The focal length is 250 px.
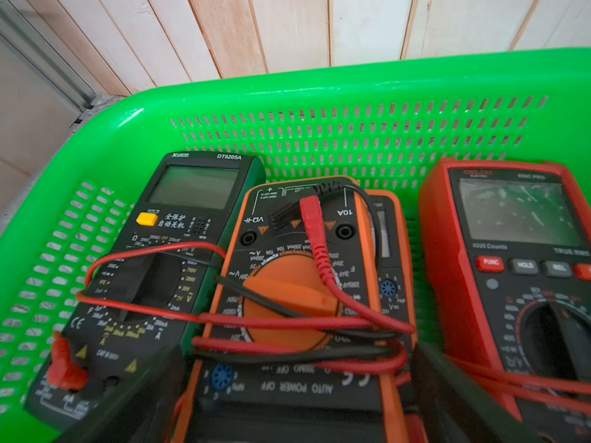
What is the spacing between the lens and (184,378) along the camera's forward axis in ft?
0.355

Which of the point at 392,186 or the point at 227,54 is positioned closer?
the point at 392,186

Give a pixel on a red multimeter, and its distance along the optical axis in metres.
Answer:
(526, 268), 0.120 metres

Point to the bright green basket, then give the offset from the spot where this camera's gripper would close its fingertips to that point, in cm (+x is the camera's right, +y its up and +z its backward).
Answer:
(342, 76), offset (2.7, 13.3, -5.6)

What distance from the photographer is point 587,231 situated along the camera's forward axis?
126mm

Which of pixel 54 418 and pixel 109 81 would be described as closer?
pixel 54 418

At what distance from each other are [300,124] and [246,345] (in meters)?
0.134

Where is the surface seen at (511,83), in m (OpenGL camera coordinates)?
(0.118, 0.070, -0.132)

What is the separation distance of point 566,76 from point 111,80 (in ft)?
1.654

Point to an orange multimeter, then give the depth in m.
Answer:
[296,291], 0.105 m

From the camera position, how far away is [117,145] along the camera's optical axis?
18.4cm

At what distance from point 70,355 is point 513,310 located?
8.44 inches

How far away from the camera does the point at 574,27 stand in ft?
0.566

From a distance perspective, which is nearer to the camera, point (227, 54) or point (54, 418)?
point (54, 418)

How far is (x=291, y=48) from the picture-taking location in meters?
0.259

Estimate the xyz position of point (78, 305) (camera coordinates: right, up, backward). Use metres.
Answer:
(-0.122, -0.044, -0.142)

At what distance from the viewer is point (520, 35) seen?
0.615 feet

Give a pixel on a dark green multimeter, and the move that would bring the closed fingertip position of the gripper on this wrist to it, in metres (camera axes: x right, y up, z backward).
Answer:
[159,275], offset (-0.079, 0.021, -0.047)

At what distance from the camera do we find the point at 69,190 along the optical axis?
16.9 centimetres

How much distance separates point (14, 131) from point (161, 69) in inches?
8.70

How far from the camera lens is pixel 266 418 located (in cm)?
8.6
